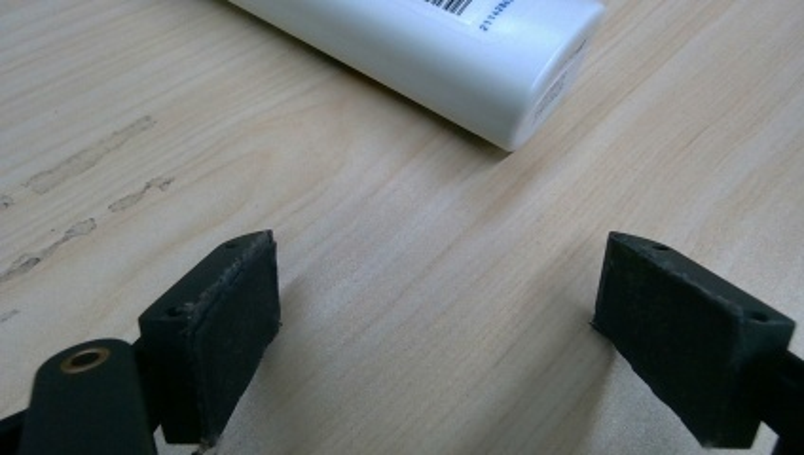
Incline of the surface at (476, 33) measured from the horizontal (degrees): 32
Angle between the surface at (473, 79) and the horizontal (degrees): 65
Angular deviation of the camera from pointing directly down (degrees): 27
